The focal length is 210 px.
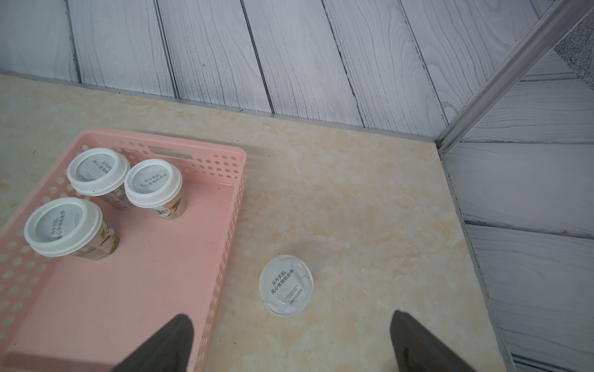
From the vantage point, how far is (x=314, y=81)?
1.478ft

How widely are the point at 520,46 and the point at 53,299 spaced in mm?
805

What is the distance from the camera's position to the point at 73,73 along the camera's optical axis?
0.50 meters

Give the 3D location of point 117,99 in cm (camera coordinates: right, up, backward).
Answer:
(-39.7, 20.4, -46.8)

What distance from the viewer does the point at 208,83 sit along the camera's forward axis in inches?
18.88

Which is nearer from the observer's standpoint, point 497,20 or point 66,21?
point 497,20

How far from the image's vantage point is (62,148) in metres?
0.40

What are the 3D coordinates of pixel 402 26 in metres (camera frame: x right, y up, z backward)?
(0.194, 0.284, -0.372)

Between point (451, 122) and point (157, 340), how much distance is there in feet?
2.02

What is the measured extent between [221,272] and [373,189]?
320 millimetres

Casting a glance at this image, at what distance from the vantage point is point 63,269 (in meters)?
0.29

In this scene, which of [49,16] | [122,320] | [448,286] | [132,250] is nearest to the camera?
[122,320]

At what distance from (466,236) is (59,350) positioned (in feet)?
2.15

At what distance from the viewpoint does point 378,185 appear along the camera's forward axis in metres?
0.43

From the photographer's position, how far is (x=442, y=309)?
333 millimetres

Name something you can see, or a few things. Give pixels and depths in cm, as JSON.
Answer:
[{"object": "cup", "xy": [286, 285], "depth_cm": 26.9}]

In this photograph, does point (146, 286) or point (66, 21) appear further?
point (66, 21)

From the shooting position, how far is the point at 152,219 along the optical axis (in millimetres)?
340
